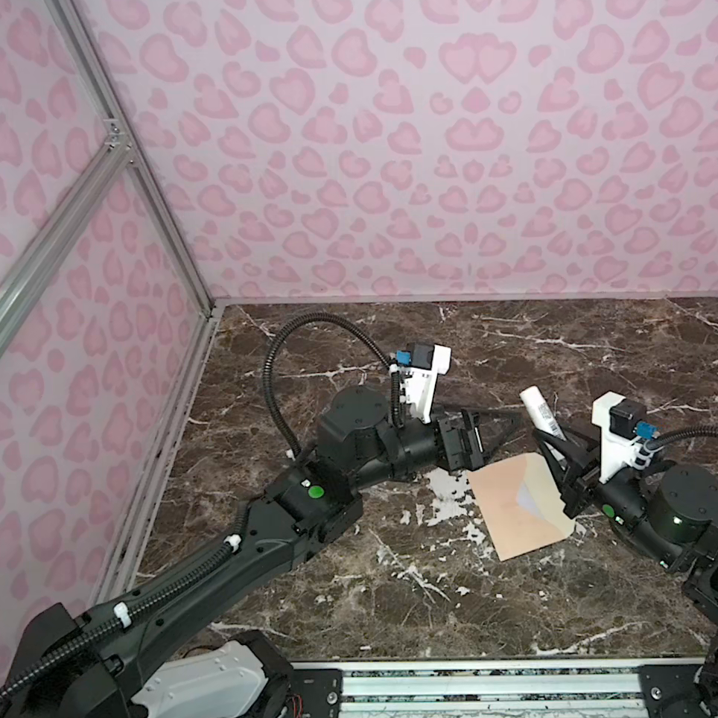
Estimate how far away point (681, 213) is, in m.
1.111
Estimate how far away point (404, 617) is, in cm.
81.8
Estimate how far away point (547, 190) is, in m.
1.071
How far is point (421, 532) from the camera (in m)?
0.900
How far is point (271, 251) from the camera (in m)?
1.169
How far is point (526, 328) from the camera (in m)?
1.179
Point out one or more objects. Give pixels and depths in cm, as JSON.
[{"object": "aluminium frame diagonal bar", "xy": [94, 182], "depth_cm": 85.4}]
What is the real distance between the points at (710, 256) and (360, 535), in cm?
91.0
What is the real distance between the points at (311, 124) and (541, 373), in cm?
62.3
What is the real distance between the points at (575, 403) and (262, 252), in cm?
71.0
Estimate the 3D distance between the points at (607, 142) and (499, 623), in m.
0.819
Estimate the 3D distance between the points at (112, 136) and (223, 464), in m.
0.581
